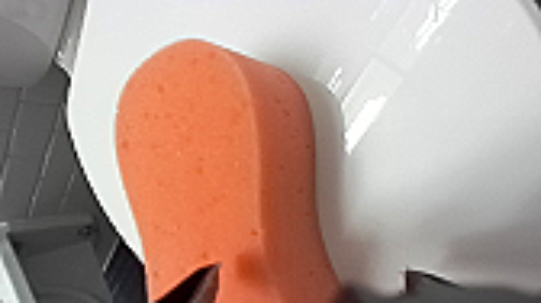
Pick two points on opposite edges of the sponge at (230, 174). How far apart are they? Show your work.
Actual span ≈ 11.9 cm
Opposite edges: (127, 192), (314, 161)
Span in the image = √((314 - 127)² + (192 - 161)²) = 190 px
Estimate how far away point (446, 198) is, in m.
0.135
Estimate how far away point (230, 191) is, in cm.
13.6
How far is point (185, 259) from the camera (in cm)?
15.5
